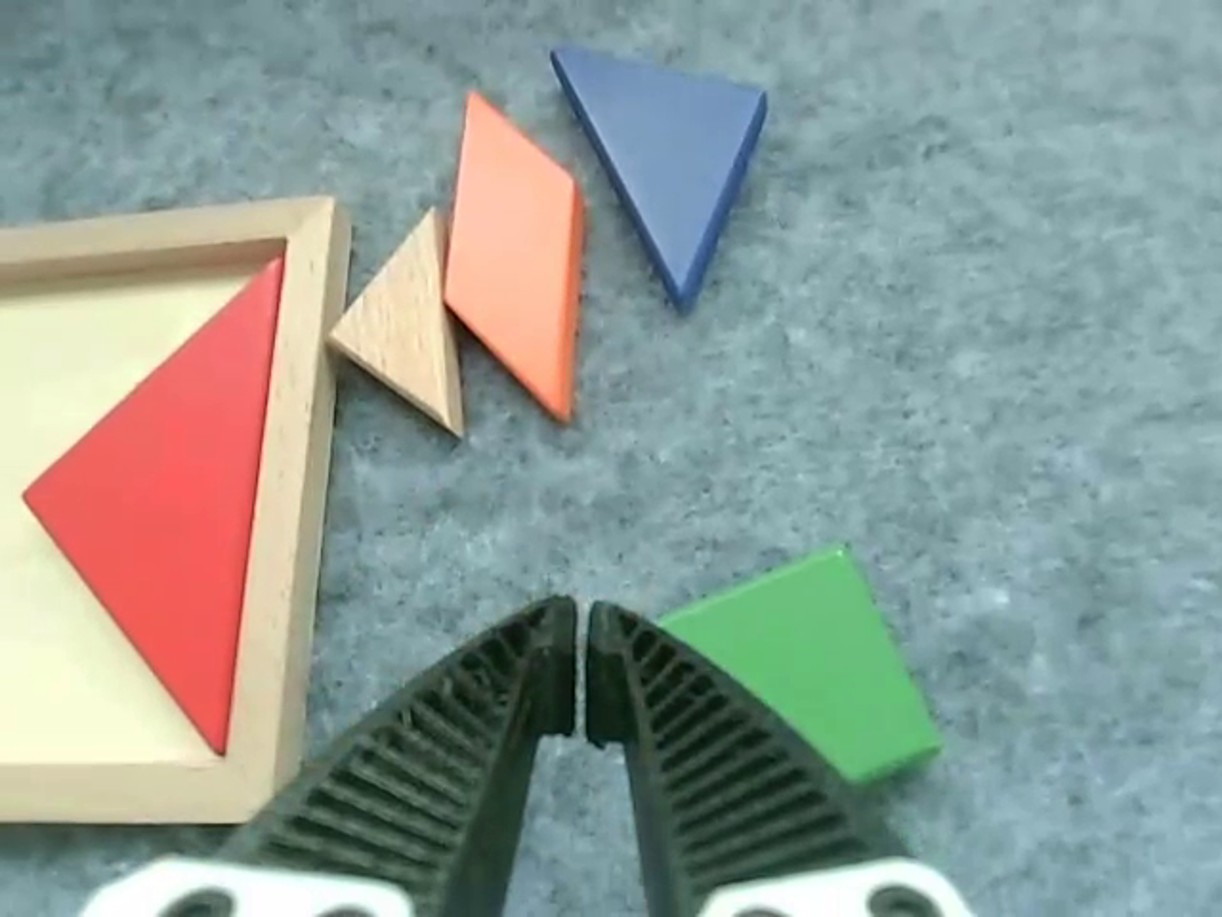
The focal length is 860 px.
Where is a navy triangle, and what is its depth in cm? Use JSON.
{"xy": [673, 134], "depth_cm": 16.7}
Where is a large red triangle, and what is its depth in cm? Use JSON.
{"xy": [146, 505], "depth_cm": 16.0}
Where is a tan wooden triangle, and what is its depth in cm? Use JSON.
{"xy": [396, 333], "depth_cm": 16.5}
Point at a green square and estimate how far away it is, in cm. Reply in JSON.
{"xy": [799, 635], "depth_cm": 13.7}
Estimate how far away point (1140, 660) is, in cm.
13.7
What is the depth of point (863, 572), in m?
0.148
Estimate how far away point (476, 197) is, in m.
0.172
